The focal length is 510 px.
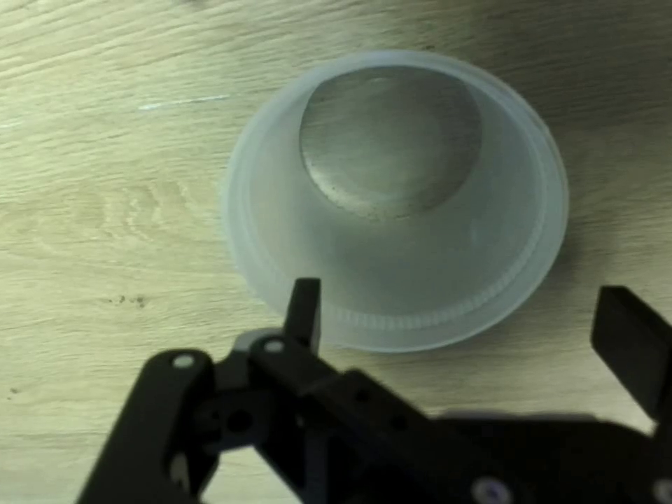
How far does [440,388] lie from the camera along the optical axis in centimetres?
33.1

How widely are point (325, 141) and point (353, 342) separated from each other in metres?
0.10

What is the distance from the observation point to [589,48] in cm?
21.2

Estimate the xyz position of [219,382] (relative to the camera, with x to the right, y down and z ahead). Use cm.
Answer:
(-2.5, 2.8, 11.2)

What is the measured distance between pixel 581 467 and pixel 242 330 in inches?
9.76

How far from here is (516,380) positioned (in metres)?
0.32

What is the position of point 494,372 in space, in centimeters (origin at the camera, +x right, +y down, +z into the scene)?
(10.0, 7.6, 32.1)

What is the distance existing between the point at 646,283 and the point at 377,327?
16.5 cm

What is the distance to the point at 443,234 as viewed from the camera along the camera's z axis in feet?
0.82

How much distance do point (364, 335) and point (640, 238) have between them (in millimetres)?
159

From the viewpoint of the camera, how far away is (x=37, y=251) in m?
0.29

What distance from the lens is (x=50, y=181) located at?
265 millimetres

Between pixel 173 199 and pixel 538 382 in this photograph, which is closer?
pixel 173 199

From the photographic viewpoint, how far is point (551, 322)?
0.29m

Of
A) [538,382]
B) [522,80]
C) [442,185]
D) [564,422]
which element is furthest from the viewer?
[538,382]

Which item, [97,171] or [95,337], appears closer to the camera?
[97,171]

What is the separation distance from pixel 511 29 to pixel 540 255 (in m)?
0.10

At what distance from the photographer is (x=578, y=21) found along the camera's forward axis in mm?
207

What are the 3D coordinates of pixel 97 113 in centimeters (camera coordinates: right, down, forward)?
(-11.1, -6.5, 24.4)

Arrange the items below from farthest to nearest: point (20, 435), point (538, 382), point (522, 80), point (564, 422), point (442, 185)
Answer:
point (20, 435) → point (538, 382) → point (442, 185) → point (522, 80) → point (564, 422)

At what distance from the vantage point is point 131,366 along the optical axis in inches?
13.20

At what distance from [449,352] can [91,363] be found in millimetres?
229

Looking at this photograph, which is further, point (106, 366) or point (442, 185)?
point (106, 366)
